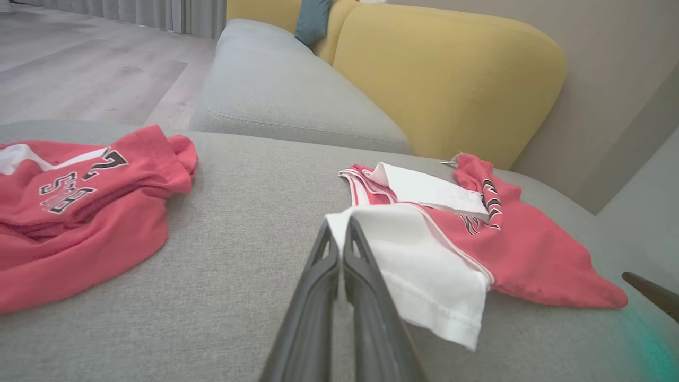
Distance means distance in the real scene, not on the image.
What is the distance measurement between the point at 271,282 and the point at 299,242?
0.047 meters

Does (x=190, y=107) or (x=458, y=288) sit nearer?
(x=458, y=288)

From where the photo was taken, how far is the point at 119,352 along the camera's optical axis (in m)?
0.141

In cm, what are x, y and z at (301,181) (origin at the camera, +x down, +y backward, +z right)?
(-2.6, -31.7, -4.8)

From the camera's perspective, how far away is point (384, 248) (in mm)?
126

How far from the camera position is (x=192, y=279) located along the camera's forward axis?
18.4cm

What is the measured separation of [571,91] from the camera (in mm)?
685

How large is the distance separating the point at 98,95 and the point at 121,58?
0.739 m

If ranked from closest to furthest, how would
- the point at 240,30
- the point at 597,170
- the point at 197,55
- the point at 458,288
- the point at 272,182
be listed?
the point at 458,288
the point at 272,182
the point at 597,170
the point at 240,30
the point at 197,55

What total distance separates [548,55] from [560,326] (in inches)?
26.16

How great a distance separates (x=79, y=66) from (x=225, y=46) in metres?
1.029

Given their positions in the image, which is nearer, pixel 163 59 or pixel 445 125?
pixel 445 125

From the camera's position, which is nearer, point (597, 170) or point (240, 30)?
point (597, 170)

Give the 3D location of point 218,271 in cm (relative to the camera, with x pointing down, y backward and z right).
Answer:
(5.2, -19.4, -9.1)

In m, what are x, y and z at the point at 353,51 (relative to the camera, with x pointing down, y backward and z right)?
(-0.738, -1.250, 0.062)

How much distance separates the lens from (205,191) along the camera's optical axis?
258 millimetres

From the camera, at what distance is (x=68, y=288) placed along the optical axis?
0.150 meters

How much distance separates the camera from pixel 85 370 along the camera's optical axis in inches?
5.13

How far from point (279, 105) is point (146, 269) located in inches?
20.03

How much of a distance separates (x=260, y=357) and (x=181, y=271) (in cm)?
8.5

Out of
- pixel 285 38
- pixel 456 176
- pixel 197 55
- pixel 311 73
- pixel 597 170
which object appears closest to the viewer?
pixel 456 176

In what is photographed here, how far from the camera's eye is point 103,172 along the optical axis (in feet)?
0.591

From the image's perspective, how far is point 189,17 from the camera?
279.0 cm
